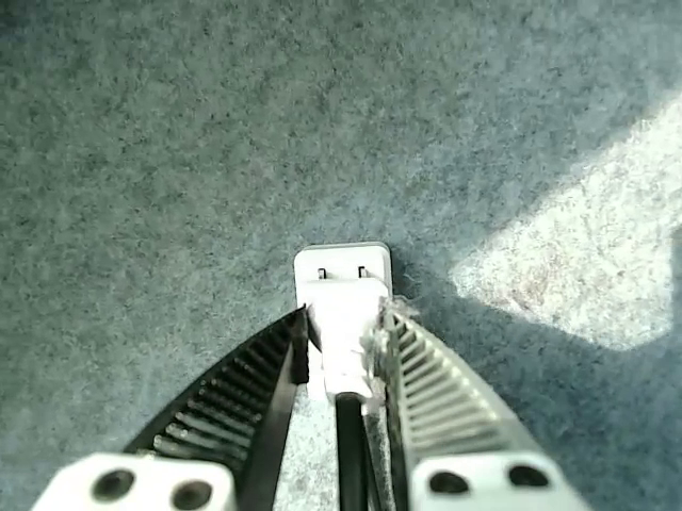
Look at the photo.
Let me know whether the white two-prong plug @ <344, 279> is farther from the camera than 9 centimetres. Yes.
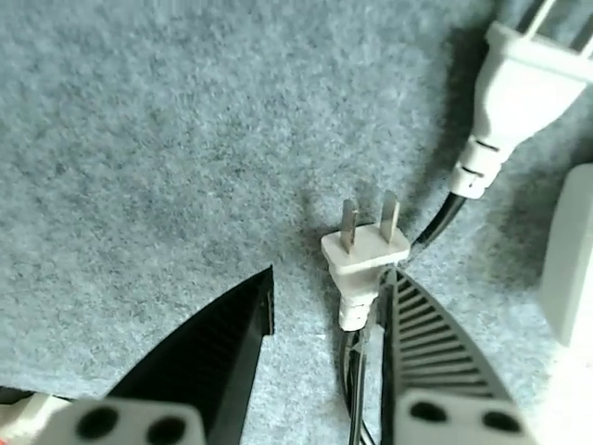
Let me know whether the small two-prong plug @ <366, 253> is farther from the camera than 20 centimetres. No.
